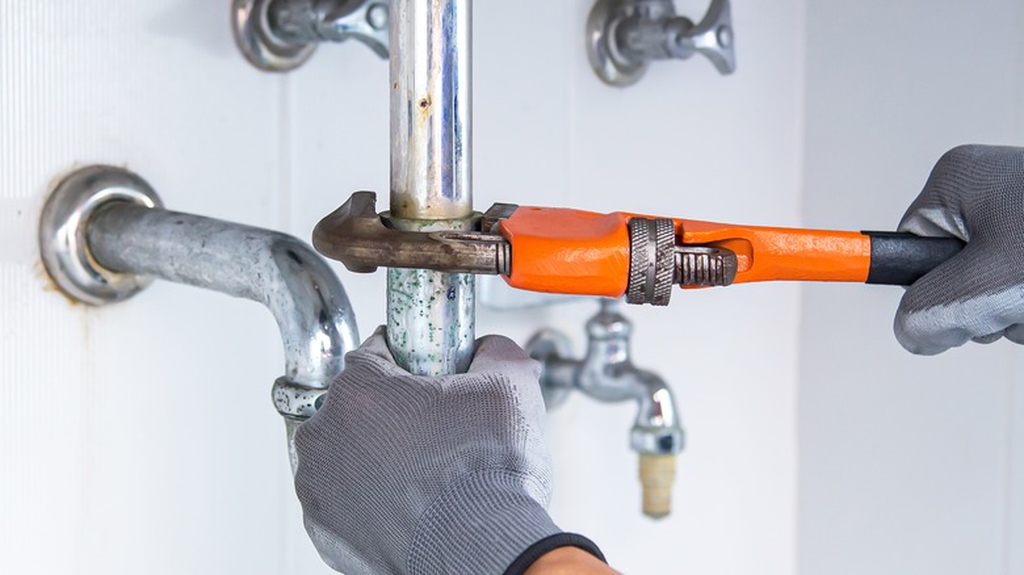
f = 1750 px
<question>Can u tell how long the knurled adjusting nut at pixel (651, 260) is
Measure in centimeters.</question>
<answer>3.2</answer>
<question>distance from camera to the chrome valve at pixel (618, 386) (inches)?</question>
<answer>40.4</answer>
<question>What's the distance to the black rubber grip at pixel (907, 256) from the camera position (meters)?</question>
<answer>0.740</answer>
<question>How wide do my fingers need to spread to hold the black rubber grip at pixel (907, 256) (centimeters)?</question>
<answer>2.1</answer>
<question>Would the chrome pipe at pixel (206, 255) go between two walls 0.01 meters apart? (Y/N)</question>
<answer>N.</answer>
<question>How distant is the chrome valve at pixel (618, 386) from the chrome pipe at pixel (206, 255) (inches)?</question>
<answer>14.1</answer>
